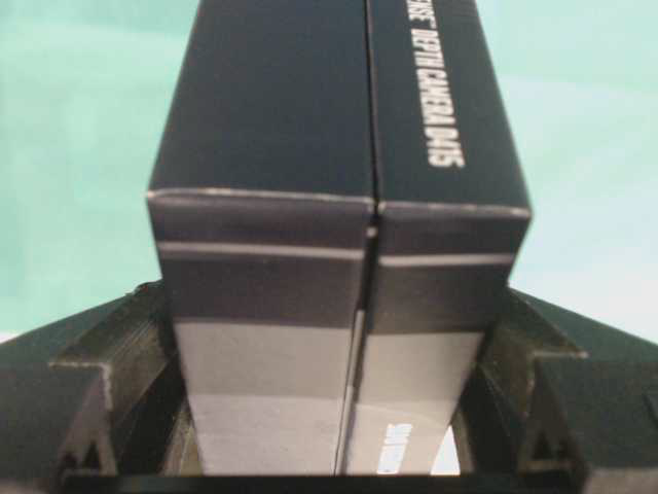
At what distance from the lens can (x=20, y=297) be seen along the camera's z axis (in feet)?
1.531

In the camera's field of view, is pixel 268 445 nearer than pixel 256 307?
No

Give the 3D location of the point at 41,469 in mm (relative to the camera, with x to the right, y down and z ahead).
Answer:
(-33, 25, 78)

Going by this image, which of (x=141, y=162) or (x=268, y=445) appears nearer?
(x=268, y=445)

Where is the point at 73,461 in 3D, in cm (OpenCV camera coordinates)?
(-3.2, 2.6, 8.4)

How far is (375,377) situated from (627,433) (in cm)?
4.8

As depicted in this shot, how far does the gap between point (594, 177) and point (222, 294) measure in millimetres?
366

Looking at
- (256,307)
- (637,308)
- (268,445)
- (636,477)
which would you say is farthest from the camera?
(637,308)

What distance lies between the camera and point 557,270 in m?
0.440

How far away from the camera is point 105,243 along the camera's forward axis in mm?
445

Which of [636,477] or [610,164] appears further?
[610,164]

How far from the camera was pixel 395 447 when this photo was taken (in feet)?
0.443

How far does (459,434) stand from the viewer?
0.429 feet

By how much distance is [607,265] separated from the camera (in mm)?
437

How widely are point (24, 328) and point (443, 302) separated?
448 mm

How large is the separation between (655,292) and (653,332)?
32mm

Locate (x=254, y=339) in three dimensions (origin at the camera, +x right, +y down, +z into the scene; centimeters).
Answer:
(-1.1, 1.3, 10.6)

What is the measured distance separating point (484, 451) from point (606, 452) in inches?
1.70

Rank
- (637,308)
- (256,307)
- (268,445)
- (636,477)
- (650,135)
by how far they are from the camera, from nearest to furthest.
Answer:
(636,477)
(256,307)
(268,445)
(650,135)
(637,308)

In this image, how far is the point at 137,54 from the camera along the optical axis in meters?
0.386

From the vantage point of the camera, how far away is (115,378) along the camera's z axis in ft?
0.318

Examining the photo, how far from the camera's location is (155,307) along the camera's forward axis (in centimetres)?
11.8

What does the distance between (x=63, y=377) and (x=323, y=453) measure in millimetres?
65
